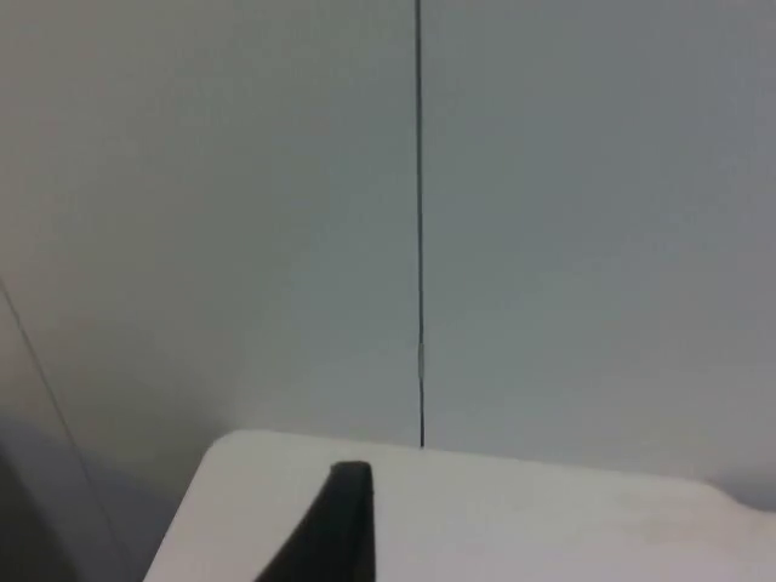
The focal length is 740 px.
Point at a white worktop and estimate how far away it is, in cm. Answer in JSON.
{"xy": [547, 517], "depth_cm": 69.1}
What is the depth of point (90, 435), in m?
0.84
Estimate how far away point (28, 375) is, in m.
0.78
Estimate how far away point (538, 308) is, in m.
0.62
